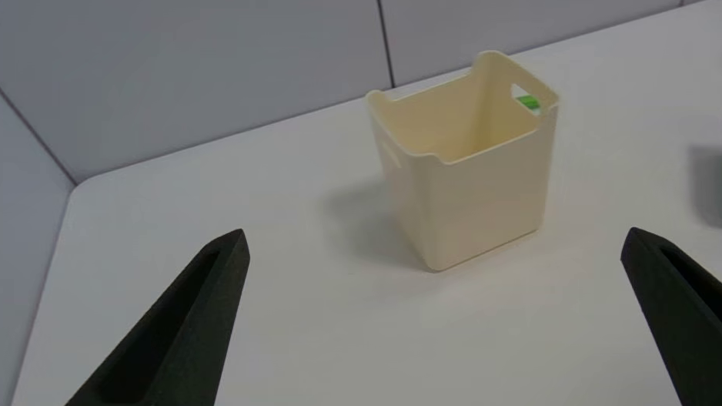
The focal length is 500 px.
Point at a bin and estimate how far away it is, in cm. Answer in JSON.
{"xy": [463, 142], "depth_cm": 44.5}
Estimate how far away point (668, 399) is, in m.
0.314
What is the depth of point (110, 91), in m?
0.533
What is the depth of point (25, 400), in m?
0.392
